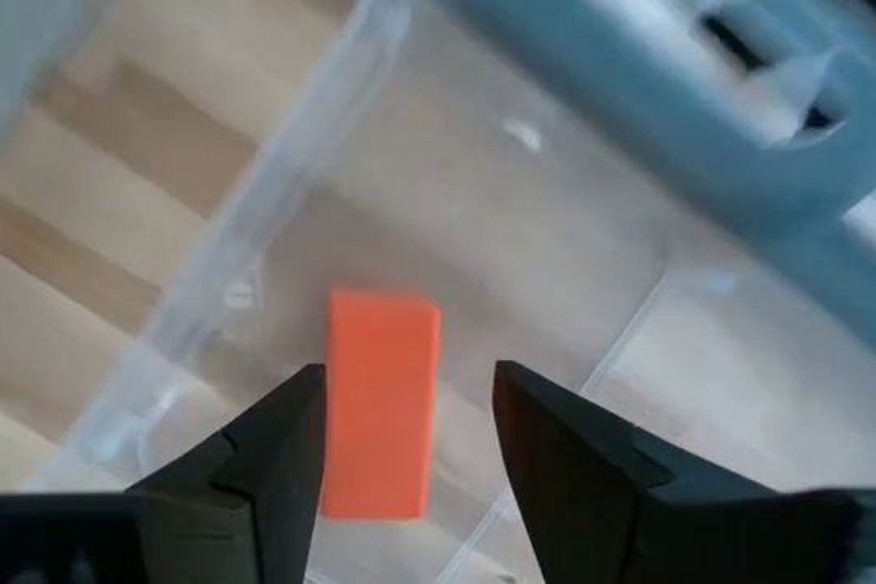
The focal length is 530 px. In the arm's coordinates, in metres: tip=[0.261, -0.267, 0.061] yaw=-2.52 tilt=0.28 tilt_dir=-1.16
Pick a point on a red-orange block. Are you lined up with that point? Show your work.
Red-orange block: at (382, 425)
Spot straight below the gripper: (399, 353)
Error right in the image: about -0.004 m
Error up in the image: about -0.019 m
Image right, in the arm's axes = (cos(yaw), sin(yaw)) = (cos(-2.52), sin(-2.52)) = (-0.813, -0.582)
Image up, in the arm's axes = (-sin(yaw), cos(yaw)) = (0.582, -0.813)
Move = error right * image right + error up * image up = -0.004 * (-0.813, -0.582) + (-0.019) * (0.582, -0.813) = (-0.008, 0.018) m
Goal = tip + move = (0.261, -0.267) + (-0.008, 0.018) = (0.253, -0.249) m
Distance to move = sqrt((-0.008)^2 + 0.018^2) = 0.01970 m
Lined up (within 0.02 m)? 0.01970 < 0.02, so yes
